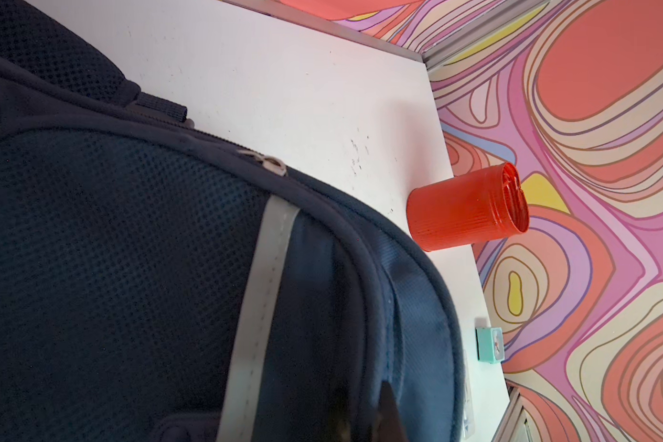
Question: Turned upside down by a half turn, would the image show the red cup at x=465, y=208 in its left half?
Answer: yes

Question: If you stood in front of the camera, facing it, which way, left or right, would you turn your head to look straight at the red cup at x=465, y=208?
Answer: left

